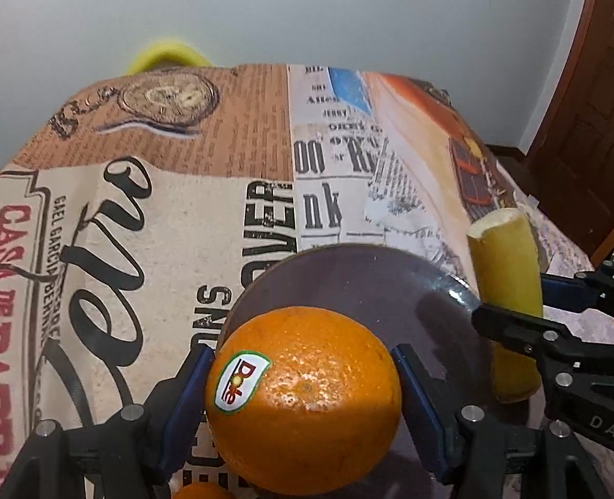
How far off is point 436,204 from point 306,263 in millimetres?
153

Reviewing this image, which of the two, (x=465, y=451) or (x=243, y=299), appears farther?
(x=243, y=299)

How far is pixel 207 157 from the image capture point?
298 millimetres

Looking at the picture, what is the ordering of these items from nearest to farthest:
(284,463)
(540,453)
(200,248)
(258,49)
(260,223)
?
1. (540,453)
2. (284,463)
3. (200,248)
4. (260,223)
5. (258,49)

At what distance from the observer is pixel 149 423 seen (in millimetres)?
67

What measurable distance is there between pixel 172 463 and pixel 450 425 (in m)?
0.07

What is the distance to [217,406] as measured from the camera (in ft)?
0.30

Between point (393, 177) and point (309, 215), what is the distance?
10.5 cm

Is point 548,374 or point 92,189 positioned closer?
point 548,374

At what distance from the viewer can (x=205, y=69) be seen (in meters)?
0.41

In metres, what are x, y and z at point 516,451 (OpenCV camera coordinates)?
(0.053, 0.050, 0.056)

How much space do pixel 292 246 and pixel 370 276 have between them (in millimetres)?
63

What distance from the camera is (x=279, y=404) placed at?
3.35 inches

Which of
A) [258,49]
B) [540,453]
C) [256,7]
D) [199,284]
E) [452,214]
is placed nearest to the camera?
[540,453]

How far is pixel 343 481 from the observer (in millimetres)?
83

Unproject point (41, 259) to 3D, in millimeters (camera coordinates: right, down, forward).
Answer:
(-214, 5, 194)

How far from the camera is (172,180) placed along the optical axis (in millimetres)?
269

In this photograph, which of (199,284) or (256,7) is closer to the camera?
(199,284)

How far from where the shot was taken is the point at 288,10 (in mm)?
916

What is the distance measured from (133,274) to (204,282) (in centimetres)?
5.3

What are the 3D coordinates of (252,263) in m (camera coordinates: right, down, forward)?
(-0.039, 0.010, 0.229)

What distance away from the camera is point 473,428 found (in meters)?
0.06

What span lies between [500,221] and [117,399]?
0.724 ft
